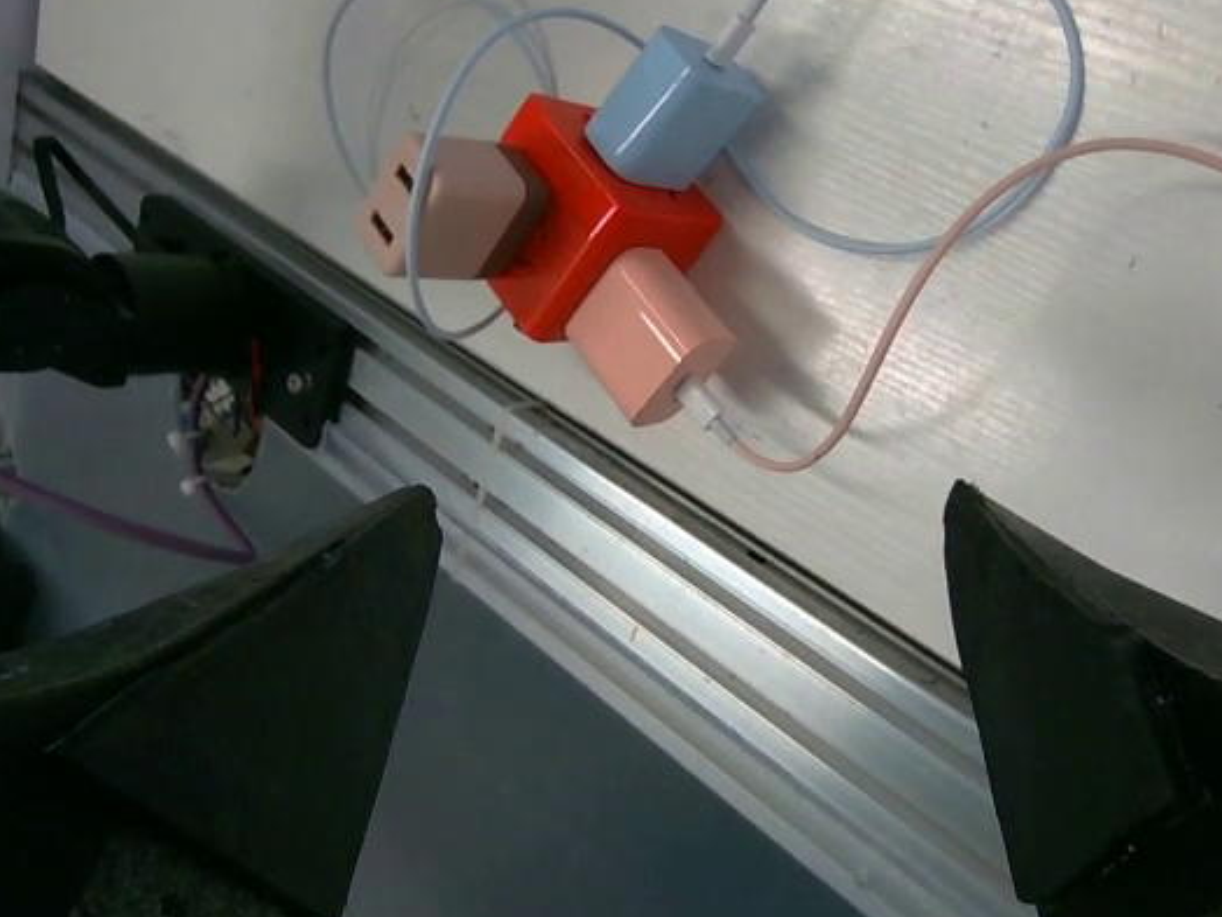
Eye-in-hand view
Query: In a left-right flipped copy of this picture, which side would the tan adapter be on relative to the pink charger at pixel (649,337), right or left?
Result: Right.
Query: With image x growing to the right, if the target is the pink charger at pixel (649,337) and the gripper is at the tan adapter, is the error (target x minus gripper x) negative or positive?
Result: Positive.
